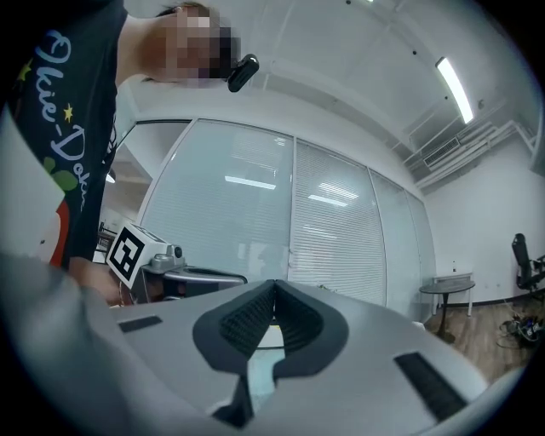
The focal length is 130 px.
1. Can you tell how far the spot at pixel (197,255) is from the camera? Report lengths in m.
0.74 metres.
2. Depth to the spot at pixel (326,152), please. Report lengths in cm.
137 centimetres.
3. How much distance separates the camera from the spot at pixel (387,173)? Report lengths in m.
1.64 metres.
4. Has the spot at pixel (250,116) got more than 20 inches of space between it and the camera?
Yep.
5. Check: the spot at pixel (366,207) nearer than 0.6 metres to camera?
Nope.
